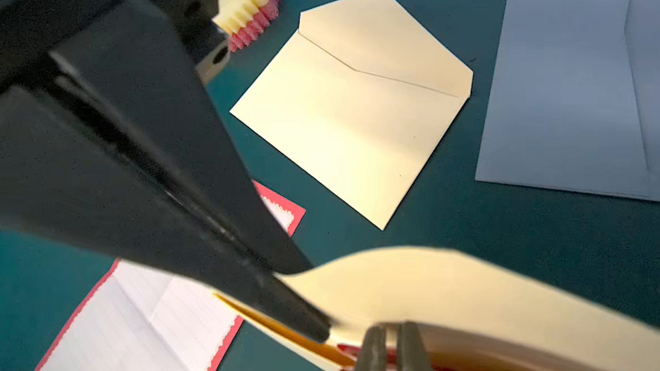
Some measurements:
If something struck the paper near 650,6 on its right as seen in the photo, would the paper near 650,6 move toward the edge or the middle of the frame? the middle
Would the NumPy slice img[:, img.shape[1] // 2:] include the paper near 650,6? yes
